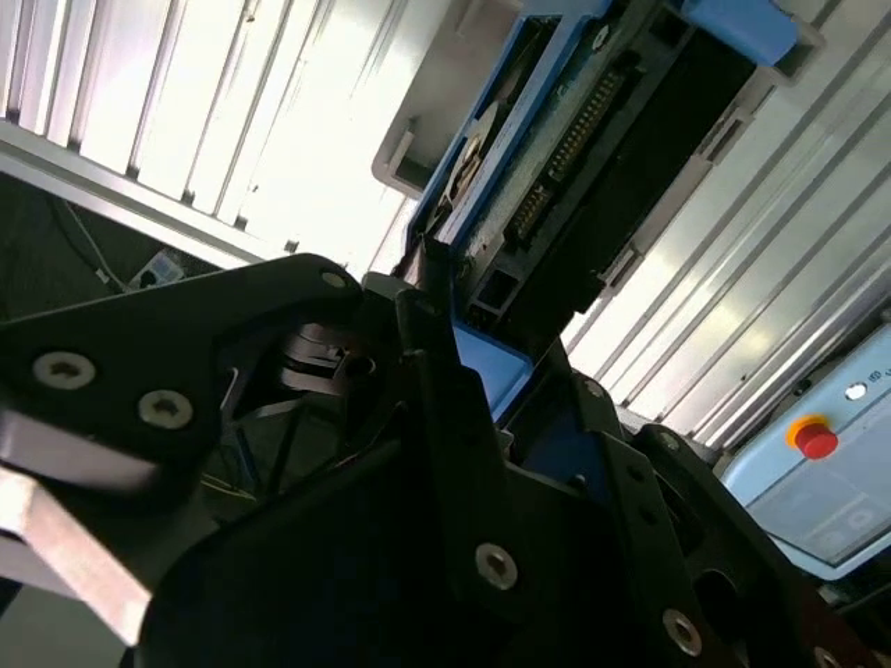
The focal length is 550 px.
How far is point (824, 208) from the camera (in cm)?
41.2
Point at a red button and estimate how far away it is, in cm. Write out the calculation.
Pixel: (815, 439)
Edge pixels: (803, 454), (828, 429)
Size in the image = √((828 - 803)² + (454 - 429)²) = 35 px
True size ≈ 2.8 cm
Distance = focal length · true size / size in the image = 550 · 2.8 / 35 = 44.0 cm
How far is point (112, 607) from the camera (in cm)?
6.3
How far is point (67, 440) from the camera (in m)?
0.06
